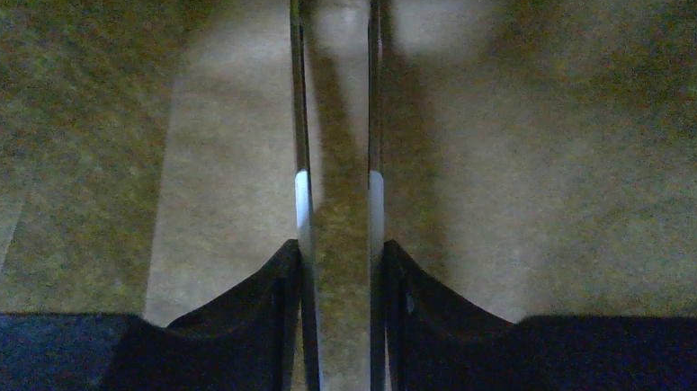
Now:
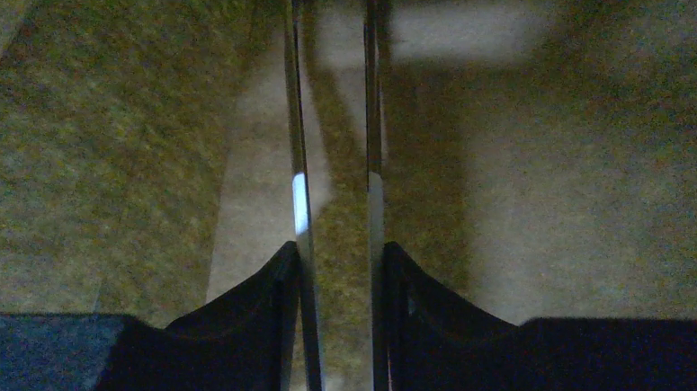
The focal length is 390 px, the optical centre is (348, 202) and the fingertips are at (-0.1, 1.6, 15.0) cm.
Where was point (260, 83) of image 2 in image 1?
[205, 36]
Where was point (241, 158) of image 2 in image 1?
[186, 110]
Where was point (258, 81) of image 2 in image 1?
[203, 33]
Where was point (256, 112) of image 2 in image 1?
[202, 66]
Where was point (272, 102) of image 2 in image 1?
[218, 57]
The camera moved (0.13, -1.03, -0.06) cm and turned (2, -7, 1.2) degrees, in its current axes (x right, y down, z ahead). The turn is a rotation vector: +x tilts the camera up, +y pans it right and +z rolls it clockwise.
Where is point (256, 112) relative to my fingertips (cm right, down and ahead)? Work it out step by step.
Match in image 1: (202, 66)
Lens distortion: small, but the shift is too small to rely on once the turn is undone
Estimated depth ≈ 18.6 cm
Right of the camera = (x - centre x) * depth / focal length = (256 - 348) * 18.6 / 390 = -4.4 cm
Down from the camera = (y - centre y) * depth / focal length = (112 - 202) * 18.6 / 390 = -4.3 cm
From the fingertips = (right, down, depth) - fingertips = (-4.4, -4.3, 18.6) - (-0.1, 1.6, 15.0) = (-4.3, -5.9, 3.6) cm
Would closing now pinch that exact spot? no
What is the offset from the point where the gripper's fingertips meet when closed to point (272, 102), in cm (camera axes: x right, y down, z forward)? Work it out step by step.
Match in image 1: (218, 57)
Lens distortion: small
Corrected for the turn = (218, 57) rotated by (-2, 7, -1.2) degrees = (268, 79)
Disparity in y = 79 - 102 = -23 px
Pixels from centre = 79 - 202 = -123 px
Depth = (focal length * move down - pixels from centre * move ahead) / disparity = (390 * (-1.03) - (-123) * (-0.06)) / (-23) = (-401.7 - 7.38) / (-23) = -409.08 / (-23) = 17.8 cm
Right of the camera = (x - centre x) * depth / focal length = (272 - 348) * 17.8 / 390 = -3.5 cm
Down from the camera = (y - centre y) * depth / focal length = (102 - 202) * 17.8 / 390 = -4.6 cm
From the fingertips = (right, down, depth) - fingertips = (-3.5, -4.6, 17.8) - (-0.1, 1.6, 15.0) = (-3.4, -6.2, 2.8) cm
Would closing now pinch that exact spot? no
